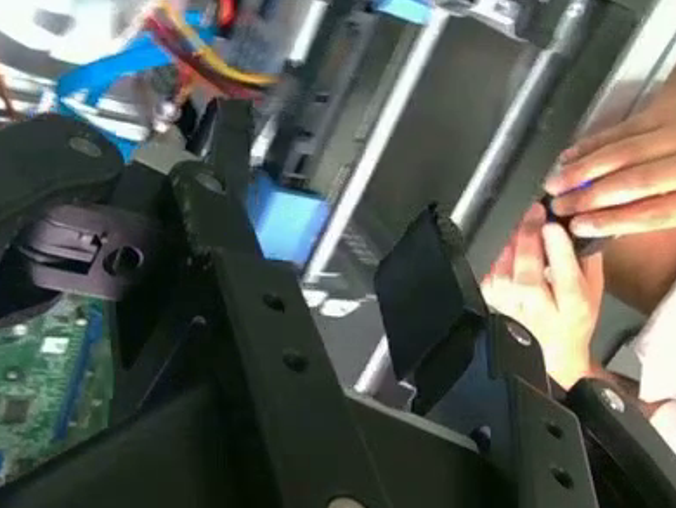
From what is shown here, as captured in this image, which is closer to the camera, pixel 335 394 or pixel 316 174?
pixel 335 394

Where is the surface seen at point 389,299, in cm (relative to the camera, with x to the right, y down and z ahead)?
(1.1, 1.0, 15.3)

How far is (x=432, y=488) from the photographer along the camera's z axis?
84mm

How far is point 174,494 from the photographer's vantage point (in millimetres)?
66

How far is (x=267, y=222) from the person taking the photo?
231 mm

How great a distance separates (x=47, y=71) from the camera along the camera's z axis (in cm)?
32.0

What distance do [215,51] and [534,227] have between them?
31.0cm

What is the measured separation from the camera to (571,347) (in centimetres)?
57.1

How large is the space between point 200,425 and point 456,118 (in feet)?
0.73

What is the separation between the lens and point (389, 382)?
28.8 centimetres

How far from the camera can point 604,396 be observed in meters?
0.12

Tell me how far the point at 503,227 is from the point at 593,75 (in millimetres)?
61

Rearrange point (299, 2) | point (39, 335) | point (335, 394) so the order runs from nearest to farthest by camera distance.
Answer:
point (335, 394) → point (299, 2) → point (39, 335)

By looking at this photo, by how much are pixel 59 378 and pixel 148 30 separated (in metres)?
0.28

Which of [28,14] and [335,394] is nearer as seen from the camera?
[335,394]

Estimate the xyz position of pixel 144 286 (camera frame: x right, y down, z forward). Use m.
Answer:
(-0.032, 0.005, 0.112)

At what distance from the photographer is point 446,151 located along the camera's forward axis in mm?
279
